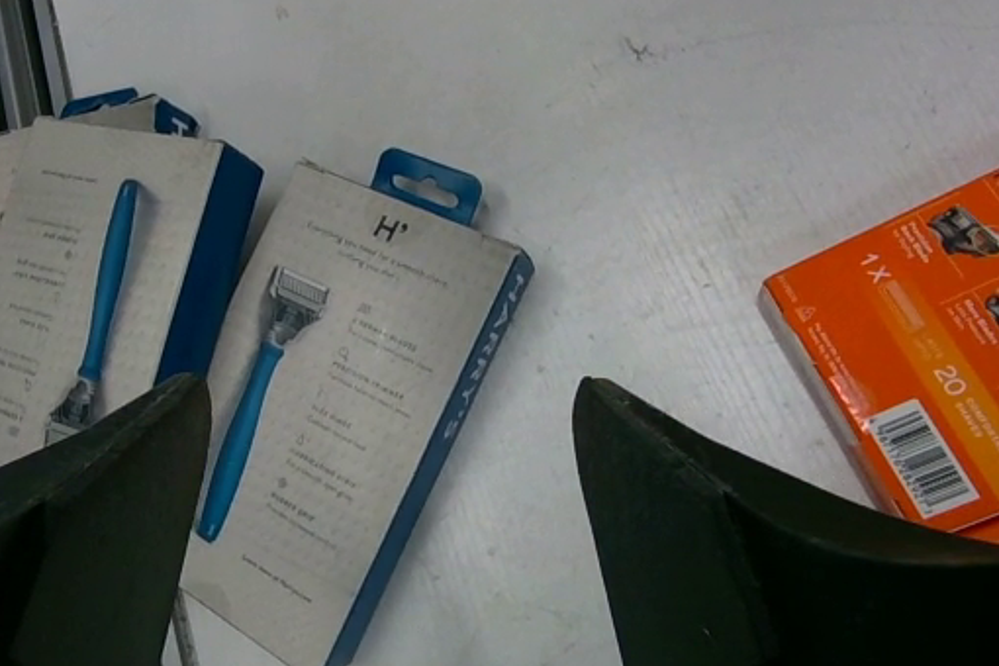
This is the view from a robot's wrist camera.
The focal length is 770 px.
After turning the printed photo 360 degrees, which side of the orange pack at (898, 324) is the blue razor at (298, 296) on, left or right? Return JSON.

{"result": "left"}

If a finger tracing straight across the picture must touch the blue razor at (298, 296) before the orange pack at (898, 324), does it start from the left or right? Return JSON.

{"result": "left"}

